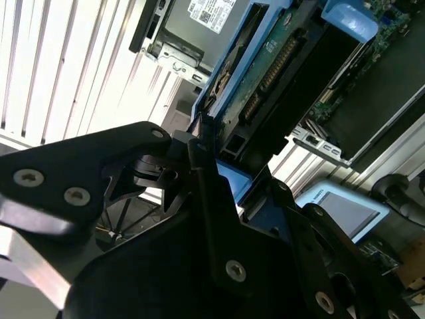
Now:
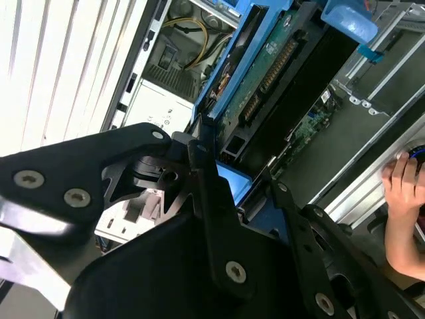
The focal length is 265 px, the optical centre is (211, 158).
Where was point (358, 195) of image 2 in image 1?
[422, 137]
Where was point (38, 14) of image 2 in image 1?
out of view
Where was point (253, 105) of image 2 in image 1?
moved
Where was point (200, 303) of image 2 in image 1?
on the gripper
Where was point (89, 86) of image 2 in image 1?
out of view
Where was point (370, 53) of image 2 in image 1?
out of view
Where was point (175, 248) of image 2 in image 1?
on the gripper
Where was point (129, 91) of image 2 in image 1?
out of view
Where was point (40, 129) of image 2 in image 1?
[58, 47]
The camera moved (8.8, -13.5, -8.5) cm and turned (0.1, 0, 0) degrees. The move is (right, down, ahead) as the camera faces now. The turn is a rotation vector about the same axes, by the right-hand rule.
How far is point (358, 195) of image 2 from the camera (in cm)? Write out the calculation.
Match in image 1: (422, 137)
Lens distortion: small
With the camera's turn undone = (422, 137) rotated by (-0.1, 0, 0) degrees = (422, 137)
Disparity in x = 422 − 358 = 64 px
Pixels from centre = 422 − 211 = 211 px
Depth = (focal length × move right − pixels from centre × move ahead) ÷ disparity = (265 × 8.8 − 211 × (-8.5)) ÷ 64 = (2332 − (-1793.5)) ÷ 64 = 4125.5 ÷ 64 = 64.5 cm
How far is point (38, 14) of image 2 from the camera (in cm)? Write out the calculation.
Match in image 1: out of view, so can't triangulate
Depth by eye ≈ 43.1 cm
